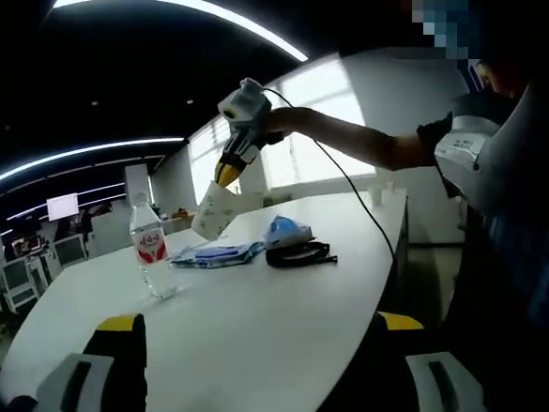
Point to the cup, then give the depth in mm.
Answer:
(212, 208), 305 mm

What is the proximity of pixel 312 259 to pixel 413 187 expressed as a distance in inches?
88.41

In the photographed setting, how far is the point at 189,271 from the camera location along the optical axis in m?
0.389

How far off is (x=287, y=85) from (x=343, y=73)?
3.067 ft

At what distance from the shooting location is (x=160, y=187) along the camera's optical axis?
626.3 centimetres

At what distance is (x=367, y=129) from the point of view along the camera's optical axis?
1.184 ft

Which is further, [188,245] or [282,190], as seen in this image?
[282,190]

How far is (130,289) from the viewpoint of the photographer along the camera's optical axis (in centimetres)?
30.5

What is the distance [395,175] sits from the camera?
2.034m

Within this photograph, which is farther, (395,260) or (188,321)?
(395,260)

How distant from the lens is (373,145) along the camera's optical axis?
0.359 m

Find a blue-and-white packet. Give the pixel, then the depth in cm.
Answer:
[214,254], 42.7 cm

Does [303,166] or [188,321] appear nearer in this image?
[188,321]

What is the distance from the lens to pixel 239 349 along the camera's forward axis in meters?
0.146

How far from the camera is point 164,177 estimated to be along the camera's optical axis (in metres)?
5.988

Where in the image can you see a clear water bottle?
(151, 250)

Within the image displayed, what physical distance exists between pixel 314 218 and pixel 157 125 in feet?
14.924

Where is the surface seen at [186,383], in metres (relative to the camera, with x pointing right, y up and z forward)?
(-0.071, -0.142, 0.100)

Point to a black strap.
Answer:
[301,256]

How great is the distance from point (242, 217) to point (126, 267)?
2.789ft

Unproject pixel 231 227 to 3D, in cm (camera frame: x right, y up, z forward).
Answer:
(-20.5, -10.1, 92.6)
